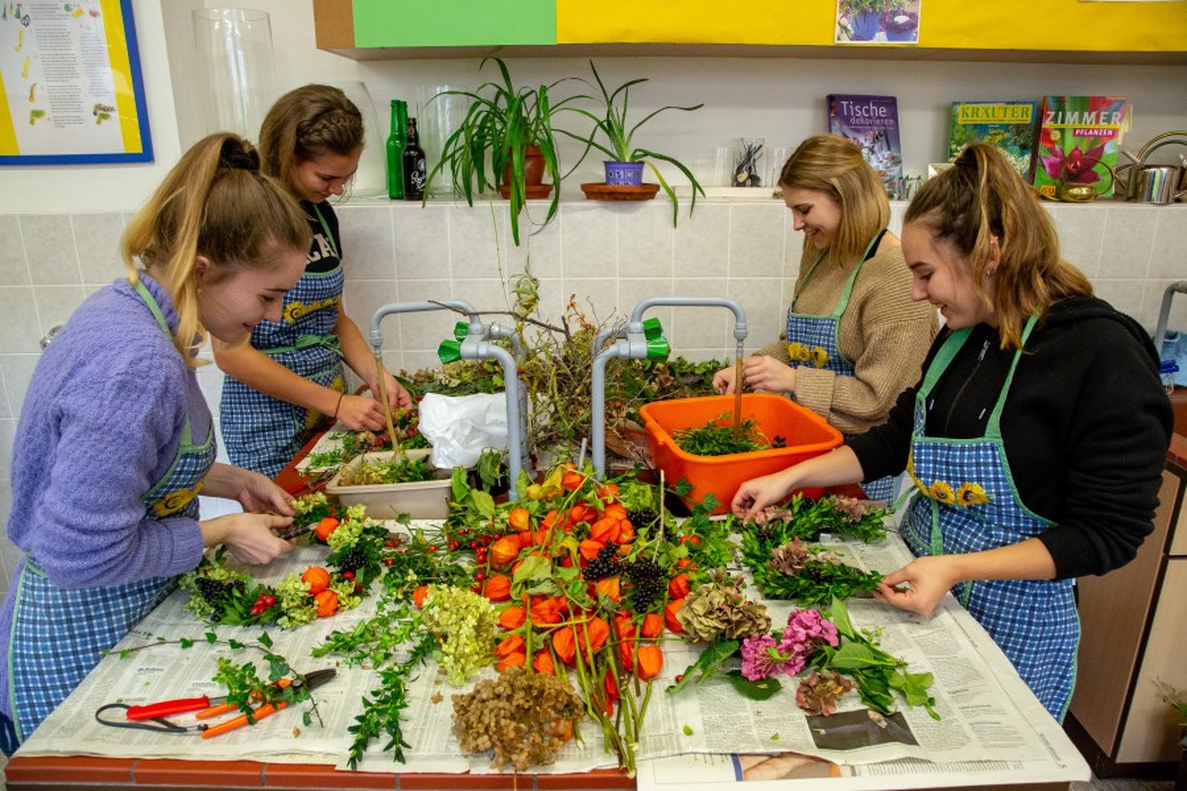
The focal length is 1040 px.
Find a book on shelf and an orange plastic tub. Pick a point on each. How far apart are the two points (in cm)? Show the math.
Book on shelf: pixel (1079, 143), depth ≈ 292.3 cm
Orange plastic tub: pixel (733, 464), depth ≈ 182.6 cm
Gap in the image plane ≈ 138.9 cm
Depth gap = 292.3 - 182.6 = 109.7 cm
Straight-line distance = √(gap in the image plane² + depth gap²) = √(138.9² + 109.7²) = 177.0 cm
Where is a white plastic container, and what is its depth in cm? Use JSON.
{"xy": [395, 493], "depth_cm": 183.6}
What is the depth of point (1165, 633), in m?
2.325
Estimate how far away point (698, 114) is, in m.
3.016
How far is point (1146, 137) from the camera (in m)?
3.065
